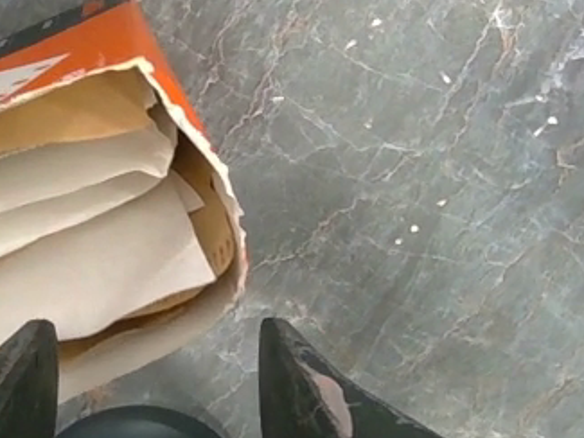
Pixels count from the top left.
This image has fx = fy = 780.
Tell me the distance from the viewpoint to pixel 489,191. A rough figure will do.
Estimated at 12 in.
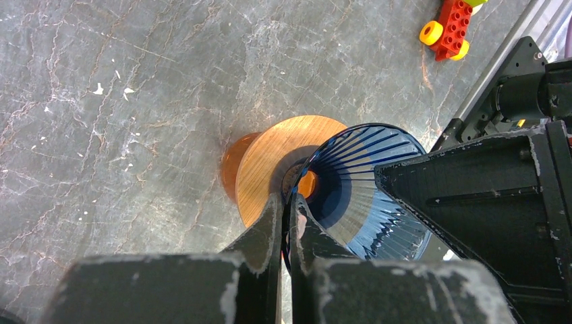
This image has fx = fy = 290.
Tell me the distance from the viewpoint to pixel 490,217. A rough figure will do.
Estimated at 5 in.
